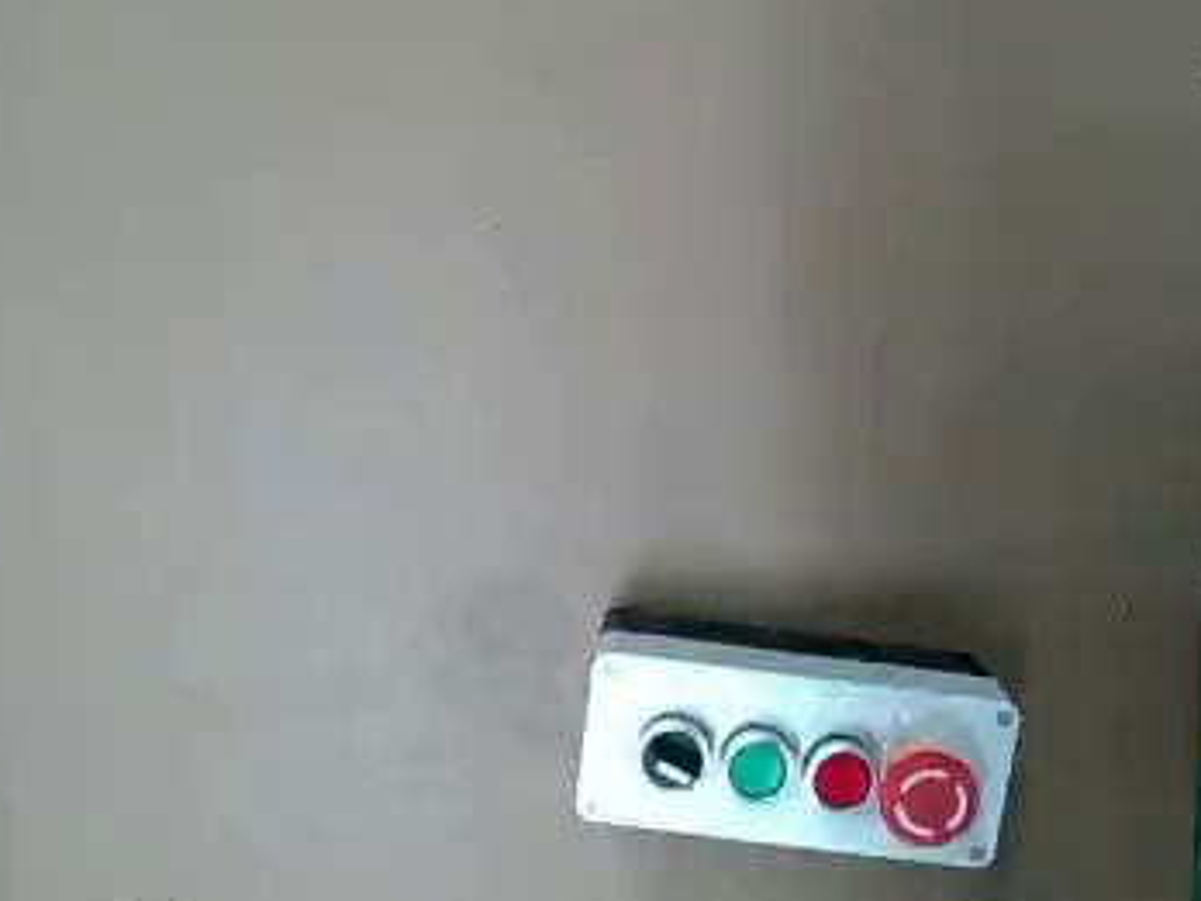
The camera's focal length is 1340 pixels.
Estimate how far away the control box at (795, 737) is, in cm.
53.0
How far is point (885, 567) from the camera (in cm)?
58.5
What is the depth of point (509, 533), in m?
0.58
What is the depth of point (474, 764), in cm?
60.1
